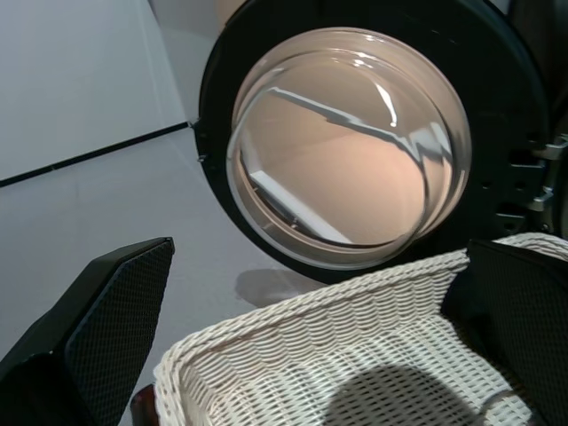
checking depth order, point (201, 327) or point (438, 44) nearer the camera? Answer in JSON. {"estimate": "point (438, 44)"}
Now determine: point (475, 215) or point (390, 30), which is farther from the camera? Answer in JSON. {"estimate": "point (475, 215)"}
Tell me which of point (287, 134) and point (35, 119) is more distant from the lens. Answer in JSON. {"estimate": "point (35, 119)"}
